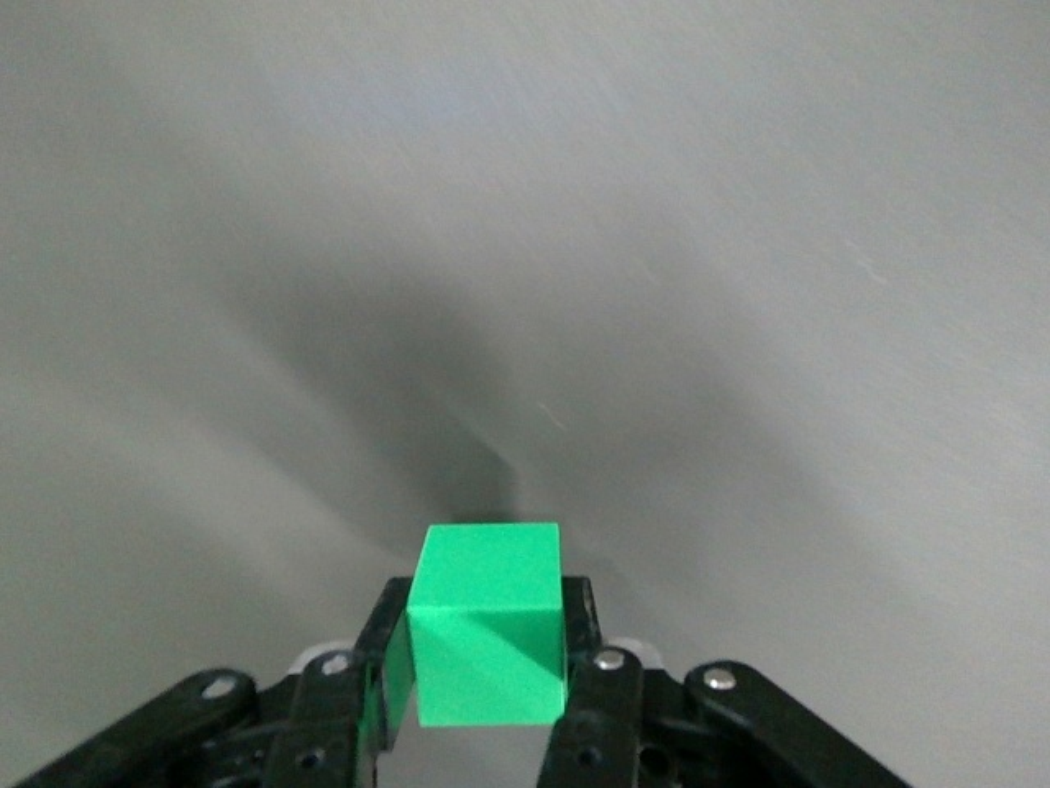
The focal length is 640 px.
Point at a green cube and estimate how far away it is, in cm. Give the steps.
Pixel: (486, 621)
Edge pixels: (483, 526), (488, 725)
Size in pixels = √((488 - 483)² + (725 - 526)²) = 199 px
True size ≈ 4.7 cm
Distance from the camera = focal length × true size / size in pixels = 640 × 4.7 / 199 = 15.1 cm
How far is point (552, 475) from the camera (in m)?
0.185
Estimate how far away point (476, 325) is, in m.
0.169
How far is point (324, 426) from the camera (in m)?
0.183
